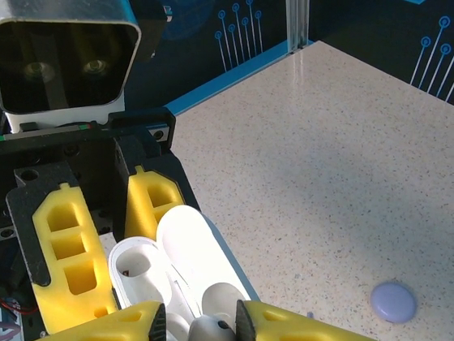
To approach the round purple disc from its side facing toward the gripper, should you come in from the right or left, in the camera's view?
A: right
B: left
B
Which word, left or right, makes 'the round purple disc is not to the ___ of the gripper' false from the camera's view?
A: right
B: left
A
